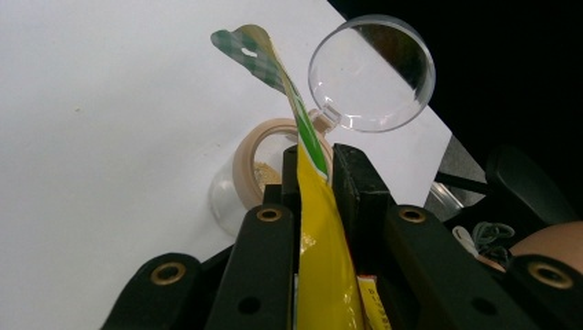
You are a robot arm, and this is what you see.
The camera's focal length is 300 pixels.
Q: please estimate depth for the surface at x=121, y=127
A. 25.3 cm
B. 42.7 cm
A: A. 25.3 cm
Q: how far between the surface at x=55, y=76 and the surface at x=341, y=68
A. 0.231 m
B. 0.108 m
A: A. 0.231 m
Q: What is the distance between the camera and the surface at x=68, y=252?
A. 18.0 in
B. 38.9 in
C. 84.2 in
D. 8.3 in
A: D. 8.3 in
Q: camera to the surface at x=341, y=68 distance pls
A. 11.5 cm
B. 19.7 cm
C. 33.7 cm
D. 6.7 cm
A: B. 19.7 cm
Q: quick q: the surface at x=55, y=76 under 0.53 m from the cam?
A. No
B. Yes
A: B. Yes
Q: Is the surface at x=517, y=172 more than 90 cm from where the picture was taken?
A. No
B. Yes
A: A. No
